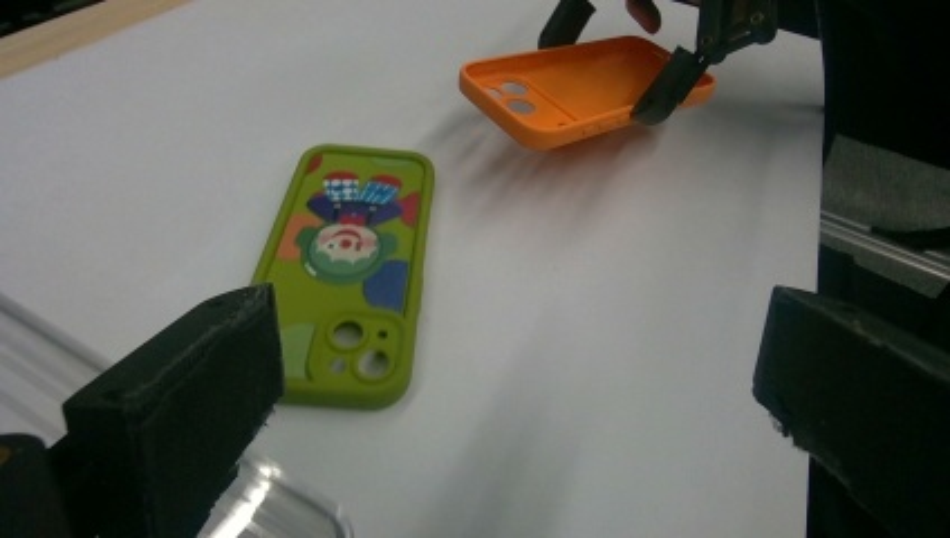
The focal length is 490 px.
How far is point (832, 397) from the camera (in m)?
0.07
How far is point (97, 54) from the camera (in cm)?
33.8
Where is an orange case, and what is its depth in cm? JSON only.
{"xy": [559, 95], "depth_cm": 28.3}
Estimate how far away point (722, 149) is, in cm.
34.1
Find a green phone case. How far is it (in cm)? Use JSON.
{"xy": [343, 252], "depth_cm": 23.3}
